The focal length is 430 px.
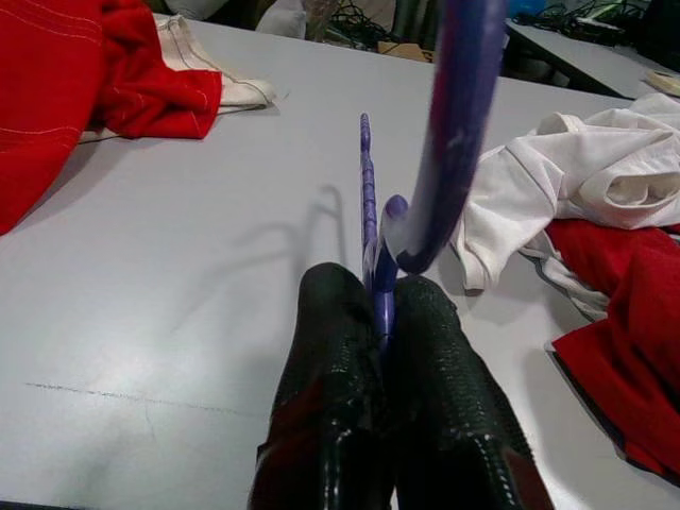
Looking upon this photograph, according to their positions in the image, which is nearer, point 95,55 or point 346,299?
point 346,299

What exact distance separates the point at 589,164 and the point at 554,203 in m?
0.032

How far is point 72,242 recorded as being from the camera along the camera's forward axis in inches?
9.32

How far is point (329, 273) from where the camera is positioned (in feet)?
0.283

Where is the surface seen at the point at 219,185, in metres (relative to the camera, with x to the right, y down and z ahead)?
(-0.085, -0.048, 0.308)

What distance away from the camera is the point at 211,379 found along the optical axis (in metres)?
0.185

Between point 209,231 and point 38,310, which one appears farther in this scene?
point 209,231

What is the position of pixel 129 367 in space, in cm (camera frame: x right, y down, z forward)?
(-8.8, 4.8, 18.3)

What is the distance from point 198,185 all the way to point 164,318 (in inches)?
4.93

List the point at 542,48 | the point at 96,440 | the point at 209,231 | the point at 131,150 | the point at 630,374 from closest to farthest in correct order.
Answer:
1. the point at 96,440
2. the point at 630,374
3. the point at 209,231
4. the point at 131,150
5. the point at 542,48

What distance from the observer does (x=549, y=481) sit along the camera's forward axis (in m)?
0.174

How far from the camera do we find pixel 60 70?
0.281 meters

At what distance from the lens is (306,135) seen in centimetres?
40.1

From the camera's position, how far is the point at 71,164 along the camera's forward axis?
30.0 cm

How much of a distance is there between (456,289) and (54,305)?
0.210m

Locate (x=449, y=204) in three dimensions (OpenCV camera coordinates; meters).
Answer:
(0.013, -0.006, 0.052)

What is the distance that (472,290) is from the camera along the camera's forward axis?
0.855 feet

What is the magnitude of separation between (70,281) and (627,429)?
0.265 metres

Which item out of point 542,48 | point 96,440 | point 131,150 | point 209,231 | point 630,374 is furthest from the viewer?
point 542,48

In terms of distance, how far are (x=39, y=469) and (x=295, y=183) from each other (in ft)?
0.750

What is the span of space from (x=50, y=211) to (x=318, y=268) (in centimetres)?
23.6

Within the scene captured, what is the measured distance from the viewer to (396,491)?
0.066 metres

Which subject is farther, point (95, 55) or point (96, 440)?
point (95, 55)
